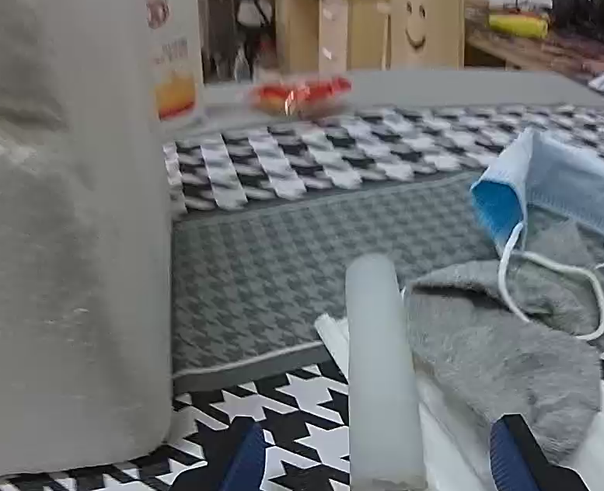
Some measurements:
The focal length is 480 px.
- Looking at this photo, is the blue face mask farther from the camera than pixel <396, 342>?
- Yes.
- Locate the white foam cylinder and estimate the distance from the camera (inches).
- <382, 374>, 6.0 inches
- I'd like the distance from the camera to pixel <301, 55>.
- 93.1 inches.
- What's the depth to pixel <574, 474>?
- 3.0 inches.
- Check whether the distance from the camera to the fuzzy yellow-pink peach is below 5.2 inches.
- No fuzzy yellow-pink peach in view.
